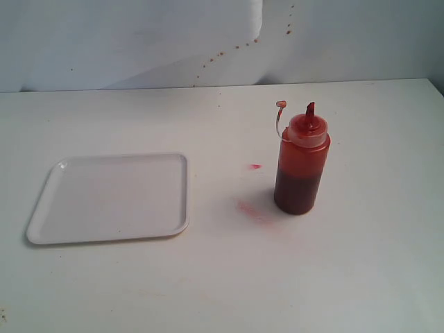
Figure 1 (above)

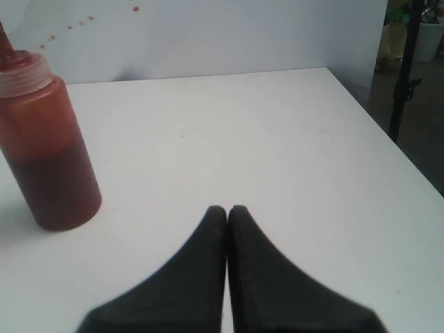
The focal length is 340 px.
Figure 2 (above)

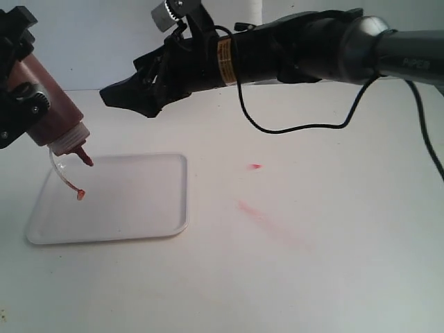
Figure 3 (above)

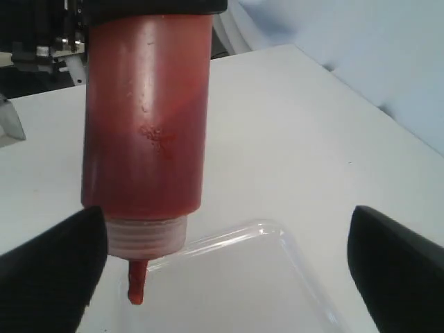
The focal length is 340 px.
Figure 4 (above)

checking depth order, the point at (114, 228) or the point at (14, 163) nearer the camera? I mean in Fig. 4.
The point at (114, 228).
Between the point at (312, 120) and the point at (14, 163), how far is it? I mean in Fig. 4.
Approximately 50.5 centimetres.
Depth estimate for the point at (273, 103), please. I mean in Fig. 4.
Approximately 64.5 centimetres.
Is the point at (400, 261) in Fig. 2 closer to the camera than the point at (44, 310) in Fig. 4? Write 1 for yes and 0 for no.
0
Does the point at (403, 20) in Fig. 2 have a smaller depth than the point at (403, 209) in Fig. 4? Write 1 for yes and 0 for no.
0
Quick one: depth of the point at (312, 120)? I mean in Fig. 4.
Approximately 58.6 centimetres.
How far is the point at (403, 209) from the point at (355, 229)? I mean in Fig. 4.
Approximately 34.7 centimetres.
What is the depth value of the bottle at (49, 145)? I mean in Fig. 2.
Approximately 31.4 centimetres.
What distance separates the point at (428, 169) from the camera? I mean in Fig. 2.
Approximately 149.8 centimetres.
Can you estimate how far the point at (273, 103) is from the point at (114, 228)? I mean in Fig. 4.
Approximately 52.9 centimetres.
